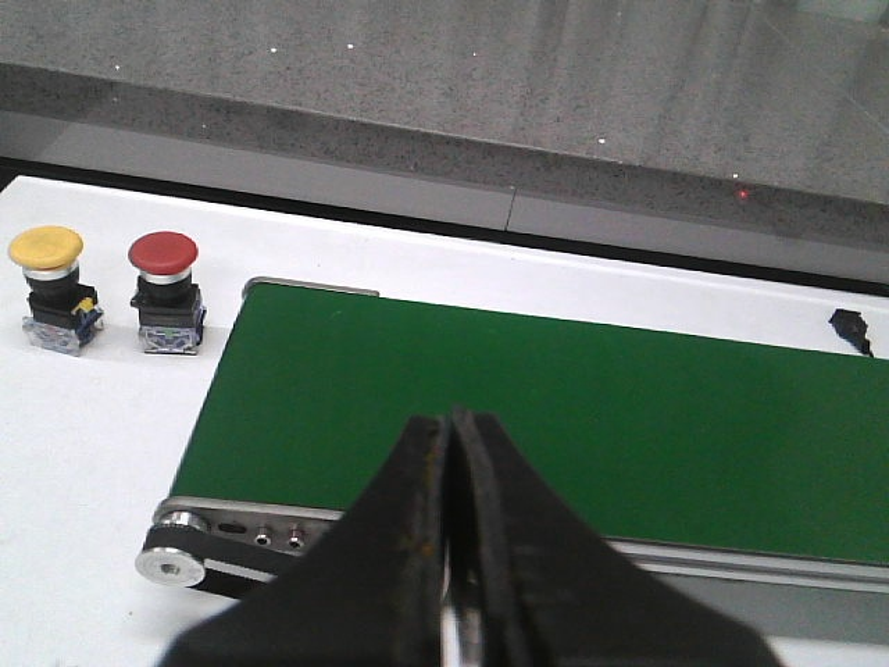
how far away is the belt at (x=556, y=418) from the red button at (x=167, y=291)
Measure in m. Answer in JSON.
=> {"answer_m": 0.244}
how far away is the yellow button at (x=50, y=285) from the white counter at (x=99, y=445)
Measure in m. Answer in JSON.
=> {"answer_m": 0.099}
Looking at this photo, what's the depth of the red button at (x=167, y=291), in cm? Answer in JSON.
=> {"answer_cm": 41.6}
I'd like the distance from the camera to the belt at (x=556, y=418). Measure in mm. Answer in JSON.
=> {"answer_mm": 361}
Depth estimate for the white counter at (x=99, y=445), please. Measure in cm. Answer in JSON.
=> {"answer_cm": 38.7}
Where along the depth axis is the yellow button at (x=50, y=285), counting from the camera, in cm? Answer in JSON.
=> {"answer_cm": 40.5}
